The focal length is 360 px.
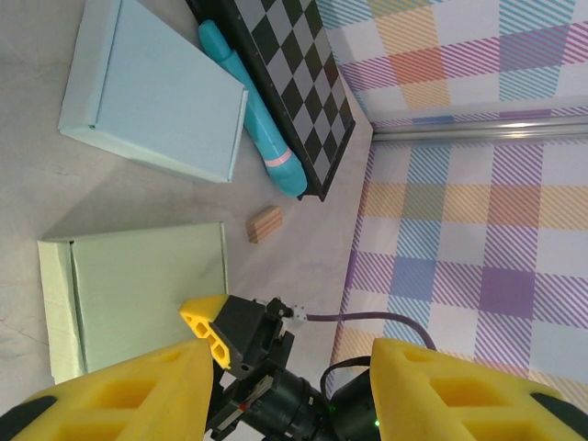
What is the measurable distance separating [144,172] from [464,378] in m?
0.316

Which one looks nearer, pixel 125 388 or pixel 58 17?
pixel 125 388

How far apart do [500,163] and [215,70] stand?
0.671 m

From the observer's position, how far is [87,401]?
63 millimetres

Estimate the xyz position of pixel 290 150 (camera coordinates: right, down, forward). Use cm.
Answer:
(0.3, -9.2, 46.7)

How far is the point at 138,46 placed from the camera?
0.266m

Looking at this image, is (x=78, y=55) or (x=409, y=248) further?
(x=409, y=248)

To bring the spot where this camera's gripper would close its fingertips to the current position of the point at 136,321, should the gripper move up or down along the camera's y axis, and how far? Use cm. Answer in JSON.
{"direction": "down", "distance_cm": 4.3}

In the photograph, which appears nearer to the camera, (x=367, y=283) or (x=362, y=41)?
(x=362, y=41)

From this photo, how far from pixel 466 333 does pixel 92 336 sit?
2.200ft

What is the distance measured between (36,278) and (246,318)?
0.156 metres

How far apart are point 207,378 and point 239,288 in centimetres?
37.5

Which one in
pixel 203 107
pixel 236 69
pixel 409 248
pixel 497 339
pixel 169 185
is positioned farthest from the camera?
pixel 409 248

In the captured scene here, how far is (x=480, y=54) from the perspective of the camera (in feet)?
1.969

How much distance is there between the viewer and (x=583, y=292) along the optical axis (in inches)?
24.77

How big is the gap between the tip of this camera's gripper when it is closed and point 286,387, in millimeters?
231

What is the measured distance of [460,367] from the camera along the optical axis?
0.072 meters

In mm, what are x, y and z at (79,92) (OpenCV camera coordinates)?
(-146, -90, 249)

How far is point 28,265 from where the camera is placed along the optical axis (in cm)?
25.2

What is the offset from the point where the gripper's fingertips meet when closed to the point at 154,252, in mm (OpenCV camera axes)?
(-110, -10, 200)

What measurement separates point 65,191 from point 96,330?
106mm

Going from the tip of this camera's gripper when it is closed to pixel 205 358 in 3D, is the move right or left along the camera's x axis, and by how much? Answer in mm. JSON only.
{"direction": "left", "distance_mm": 21}

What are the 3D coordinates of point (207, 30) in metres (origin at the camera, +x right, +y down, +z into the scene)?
(-0.080, -0.187, 0.351)

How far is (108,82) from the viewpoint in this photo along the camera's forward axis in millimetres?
249

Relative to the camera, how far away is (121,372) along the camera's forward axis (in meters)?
0.071

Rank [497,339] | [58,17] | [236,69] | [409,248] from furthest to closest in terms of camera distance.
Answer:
[409,248] > [497,339] > [236,69] > [58,17]

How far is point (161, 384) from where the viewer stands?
6.7 cm
